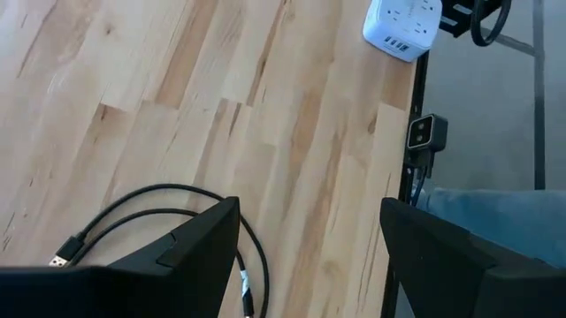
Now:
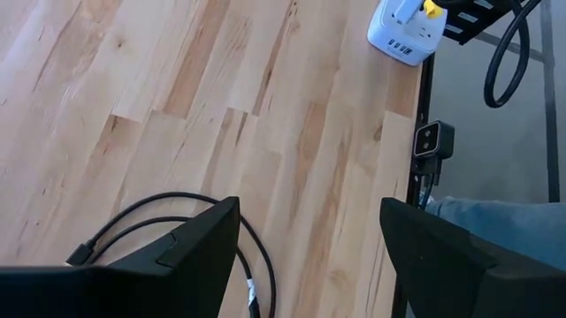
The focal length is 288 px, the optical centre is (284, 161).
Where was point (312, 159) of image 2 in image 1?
[306, 151]
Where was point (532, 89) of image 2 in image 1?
[522, 83]
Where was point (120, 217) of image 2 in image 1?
[111, 209]
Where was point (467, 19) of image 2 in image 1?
[462, 12]
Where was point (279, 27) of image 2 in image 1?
[273, 16]
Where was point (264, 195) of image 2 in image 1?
[258, 187]
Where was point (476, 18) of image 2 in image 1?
[471, 11]
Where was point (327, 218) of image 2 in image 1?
[320, 210]
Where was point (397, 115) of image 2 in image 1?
[391, 108]
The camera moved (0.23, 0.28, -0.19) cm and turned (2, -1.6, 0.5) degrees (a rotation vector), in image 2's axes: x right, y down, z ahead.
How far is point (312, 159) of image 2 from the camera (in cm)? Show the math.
Match in image 1: (306, 151)
Lens distortion: small
Without the rotation = (306, 151) rotated by (-2, 1.6, -0.5) degrees = (314, 161)
Disparity in x = 314 - 312 = 2 px, too small to triangulate
Depth by eye ≈ 38.7 cm
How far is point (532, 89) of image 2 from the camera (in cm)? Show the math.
Match in image 1: (522, 83)
Lens distortion: small
Without the rotation = (522, 83) rotated by (-2, 1.6, -0.5) degrees = (533, 90)
Disparity in x = 533 - 532 = 1 px, too small to triangulate
Depth by eye ≈ 160.6 cm
